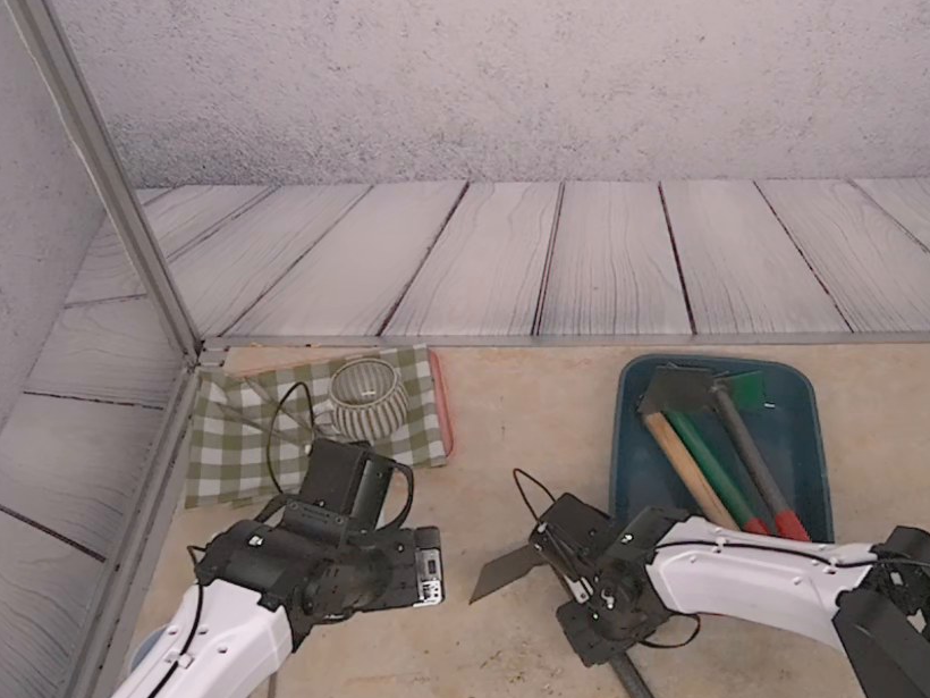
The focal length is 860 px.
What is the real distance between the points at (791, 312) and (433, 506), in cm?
59.2
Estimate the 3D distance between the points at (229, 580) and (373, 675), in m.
0.421
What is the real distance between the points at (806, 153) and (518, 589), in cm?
63.1
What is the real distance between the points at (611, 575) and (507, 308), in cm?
61.5
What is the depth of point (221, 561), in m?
0.550
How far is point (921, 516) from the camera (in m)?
1.042
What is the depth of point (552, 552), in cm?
77.6
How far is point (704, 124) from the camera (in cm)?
102.0
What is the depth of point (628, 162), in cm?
106.1
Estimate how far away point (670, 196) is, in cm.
110.2
